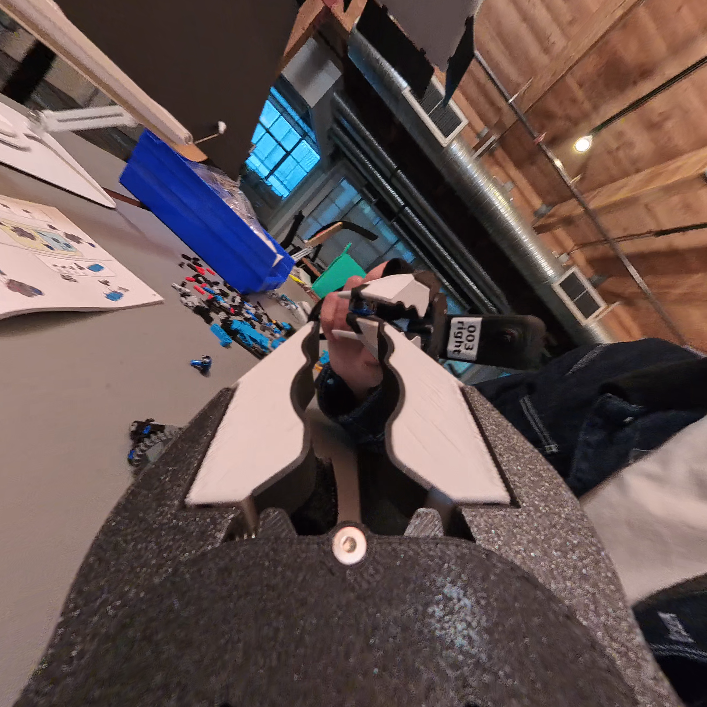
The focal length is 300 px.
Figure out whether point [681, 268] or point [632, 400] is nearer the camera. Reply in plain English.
Depth-wise, of point [632, 400] and point [681, 268], the nearer is point [632, 400].

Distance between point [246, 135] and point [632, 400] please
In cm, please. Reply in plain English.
The straight-line distance between point [246, 135] and point [632, 400] is 66.2 cm.

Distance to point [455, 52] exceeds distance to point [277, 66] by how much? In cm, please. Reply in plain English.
From the viewpoint, point [455, 52] is farther than point [277, 66] by approximately 15.5 cm.

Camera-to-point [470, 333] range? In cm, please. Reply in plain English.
In this image, the depth of point [470, 333] is roughly 27.1 cm.

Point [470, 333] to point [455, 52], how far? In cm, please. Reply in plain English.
The vector from point [470, 333] to point [455, 52] has a length of 74.0 cm.

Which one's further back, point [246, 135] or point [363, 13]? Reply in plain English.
Between point [246, 135] and point [363, 13], the one lying at greater depth is point [363, 13].

